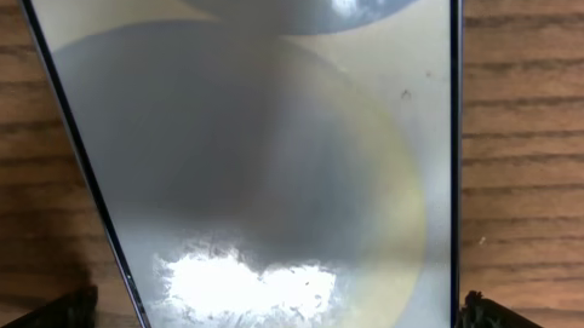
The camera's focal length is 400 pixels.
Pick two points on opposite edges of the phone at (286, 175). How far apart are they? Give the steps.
True span ≈ 7.9 cm
Edge pixels: (84, 175), (458, 175)
Span in the image = 458 - 84 = 374 px
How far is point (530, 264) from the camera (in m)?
0.11
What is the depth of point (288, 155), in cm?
7.9
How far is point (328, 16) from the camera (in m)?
0.07
